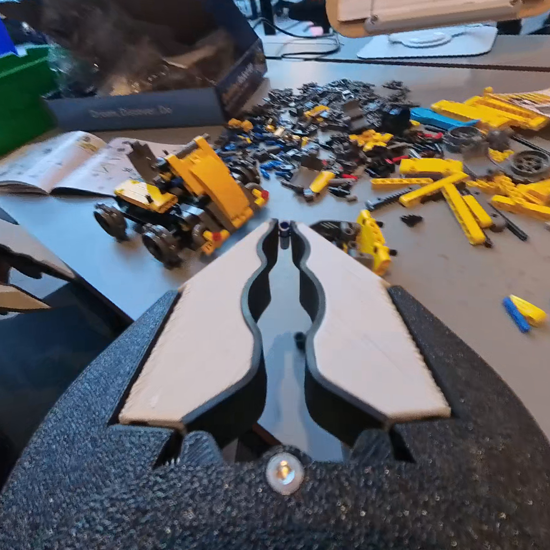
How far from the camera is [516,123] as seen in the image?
1.097 feet

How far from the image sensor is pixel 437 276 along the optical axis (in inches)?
9.41

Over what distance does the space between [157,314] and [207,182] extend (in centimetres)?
20.1

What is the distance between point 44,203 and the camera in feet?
1.410

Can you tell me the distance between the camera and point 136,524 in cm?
4.9

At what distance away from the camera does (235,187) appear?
28.3cm

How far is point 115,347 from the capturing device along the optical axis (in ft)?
0.263

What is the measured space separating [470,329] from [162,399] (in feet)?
0.655

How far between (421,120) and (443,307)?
279 mm

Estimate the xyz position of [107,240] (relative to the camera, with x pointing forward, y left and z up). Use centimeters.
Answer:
(34.9, 16.9, 3.7)

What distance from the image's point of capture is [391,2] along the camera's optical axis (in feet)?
1.593

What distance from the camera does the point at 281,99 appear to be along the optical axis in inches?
20.22

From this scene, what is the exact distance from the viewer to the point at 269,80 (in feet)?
2.016

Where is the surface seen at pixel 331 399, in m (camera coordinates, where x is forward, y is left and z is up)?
(0.070, -0.012, -0.025)

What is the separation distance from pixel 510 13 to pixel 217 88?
1.426 feet

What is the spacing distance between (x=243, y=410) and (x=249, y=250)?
5.6 cm

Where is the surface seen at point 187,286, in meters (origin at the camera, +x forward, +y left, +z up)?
(0.099, 0.025, -0.003)

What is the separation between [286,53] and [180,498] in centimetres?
85.4
